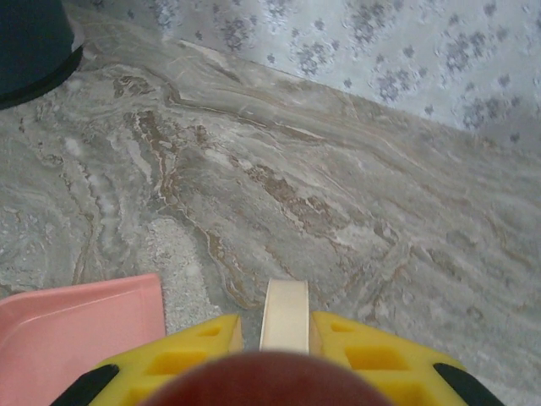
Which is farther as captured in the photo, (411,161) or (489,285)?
(411,161)

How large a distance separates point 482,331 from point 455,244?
8.6cm

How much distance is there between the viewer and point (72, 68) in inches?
16.83

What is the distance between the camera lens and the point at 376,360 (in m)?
0.073

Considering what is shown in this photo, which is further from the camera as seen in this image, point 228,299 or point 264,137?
point 264,137

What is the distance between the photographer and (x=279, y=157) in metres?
0.382

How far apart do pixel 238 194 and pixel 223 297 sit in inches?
4.31

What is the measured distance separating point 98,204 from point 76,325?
116 millimetres

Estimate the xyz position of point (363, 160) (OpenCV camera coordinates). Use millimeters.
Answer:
(109, -52, 395)

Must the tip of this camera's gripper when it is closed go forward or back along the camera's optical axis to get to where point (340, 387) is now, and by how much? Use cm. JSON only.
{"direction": "back", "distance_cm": 3.7}

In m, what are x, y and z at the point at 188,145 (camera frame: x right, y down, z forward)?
(-0.094, -0.067, 0.377)

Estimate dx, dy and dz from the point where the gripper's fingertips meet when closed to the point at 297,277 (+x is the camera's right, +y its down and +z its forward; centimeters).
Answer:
(2.3, 3.1, 20.4)

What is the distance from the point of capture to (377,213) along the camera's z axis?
351 mm

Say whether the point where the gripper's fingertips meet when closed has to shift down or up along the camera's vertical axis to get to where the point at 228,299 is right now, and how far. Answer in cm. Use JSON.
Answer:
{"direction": "down", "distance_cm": 4.5}

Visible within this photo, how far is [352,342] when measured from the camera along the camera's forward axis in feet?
0.235

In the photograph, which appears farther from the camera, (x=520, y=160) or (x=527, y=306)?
(x=520, y=160)

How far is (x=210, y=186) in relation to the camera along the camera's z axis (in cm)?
34.6

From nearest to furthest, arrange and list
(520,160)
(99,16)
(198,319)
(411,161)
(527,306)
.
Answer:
1. (198,319)
2. (527,306)
3. (411,161)
4. (520,160)
5. (99,16)

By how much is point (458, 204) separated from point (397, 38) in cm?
21.1

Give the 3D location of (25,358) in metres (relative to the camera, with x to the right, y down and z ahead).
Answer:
(-0.176, 0.111, 0.234)

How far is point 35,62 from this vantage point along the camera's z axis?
1.246 ft

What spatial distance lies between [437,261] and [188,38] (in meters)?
0.458

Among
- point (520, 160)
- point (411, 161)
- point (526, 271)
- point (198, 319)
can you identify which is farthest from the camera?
point (520, 160)

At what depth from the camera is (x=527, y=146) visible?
0.436m

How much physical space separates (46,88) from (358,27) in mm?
390

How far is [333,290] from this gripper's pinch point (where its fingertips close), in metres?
0.212

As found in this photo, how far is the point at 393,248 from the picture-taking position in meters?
0.328
